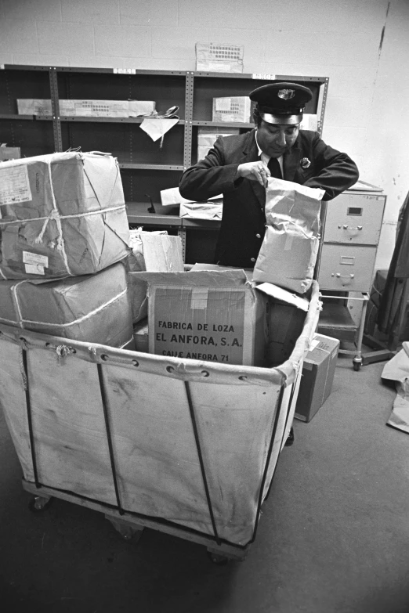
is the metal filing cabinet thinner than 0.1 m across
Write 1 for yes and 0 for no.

0

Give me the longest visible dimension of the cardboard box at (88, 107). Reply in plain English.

Around 0.92 m, longest side.

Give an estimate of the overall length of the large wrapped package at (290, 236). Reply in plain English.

It comes to about 0.38 m.

